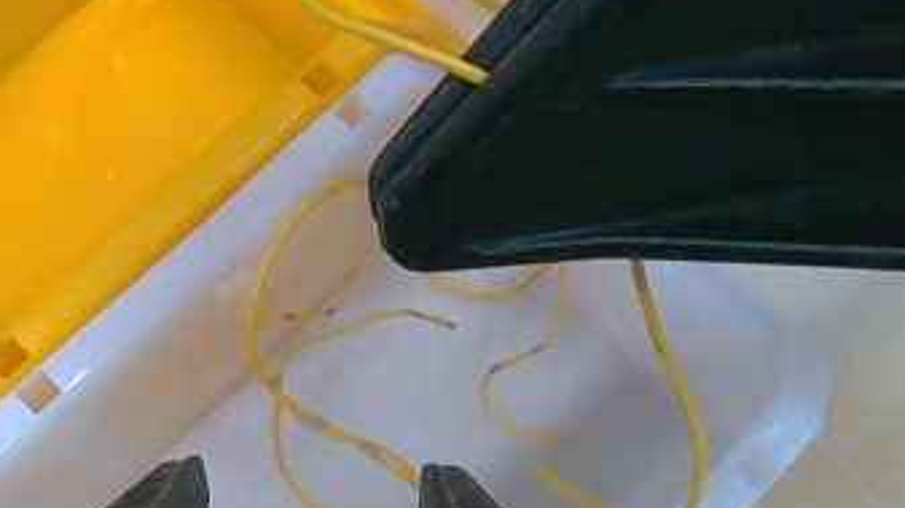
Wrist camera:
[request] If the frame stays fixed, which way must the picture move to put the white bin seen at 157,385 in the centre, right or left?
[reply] right
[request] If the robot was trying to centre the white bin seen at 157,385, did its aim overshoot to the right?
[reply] yes
